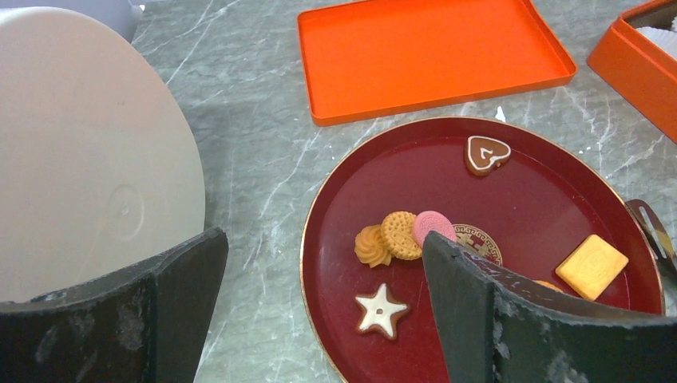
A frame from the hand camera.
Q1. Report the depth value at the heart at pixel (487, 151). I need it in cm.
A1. About 36.2 centimeters from the camera.

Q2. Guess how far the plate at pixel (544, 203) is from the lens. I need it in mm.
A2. Around 343 millimeters.

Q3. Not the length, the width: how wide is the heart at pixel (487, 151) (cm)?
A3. Probably around 4.2 centimeters.

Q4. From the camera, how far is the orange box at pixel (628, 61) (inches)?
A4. Its depth is about 14.6 inches.

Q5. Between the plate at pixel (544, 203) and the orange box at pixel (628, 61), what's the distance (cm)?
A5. About 19.1 centimeters apart.

